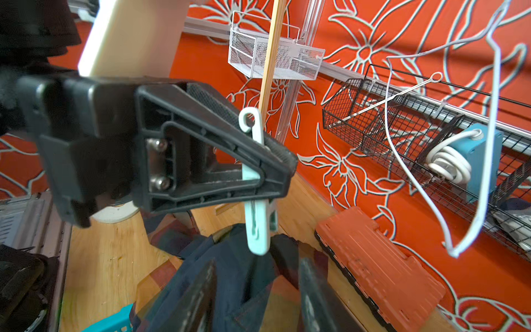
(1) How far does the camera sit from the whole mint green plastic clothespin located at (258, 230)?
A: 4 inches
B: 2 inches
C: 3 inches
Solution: A
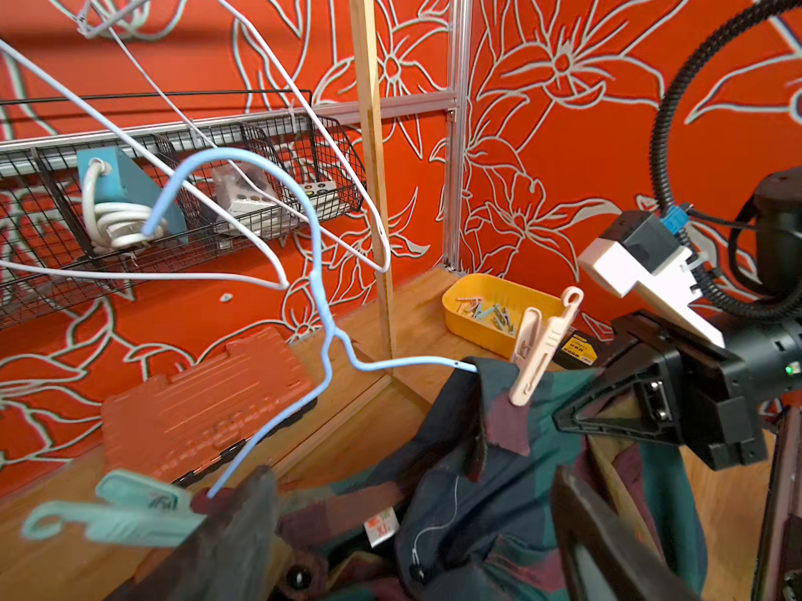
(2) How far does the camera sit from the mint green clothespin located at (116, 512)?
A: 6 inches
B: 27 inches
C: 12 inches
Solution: A
